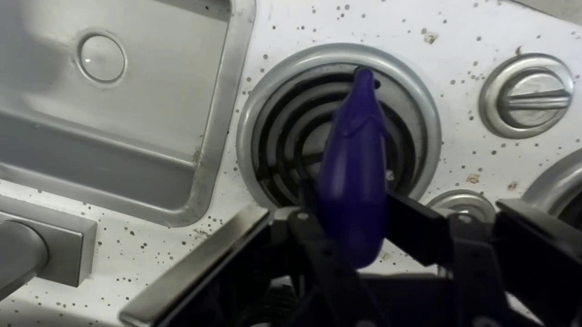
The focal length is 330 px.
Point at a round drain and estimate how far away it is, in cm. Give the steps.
Location: (102, 58)
Edge pixels: (79, 57), (125, 59)
Size in pixels = √((125 − 79)² + (59 − 57)²) = 46 px
True size ≈ 3.7 cm
Depth = focal length × true size ÷ size in pixels = 330 × 3.7 ÷ 46 = 26.5 cm
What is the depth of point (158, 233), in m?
0.25
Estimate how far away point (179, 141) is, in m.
0.29
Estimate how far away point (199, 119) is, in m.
0.29
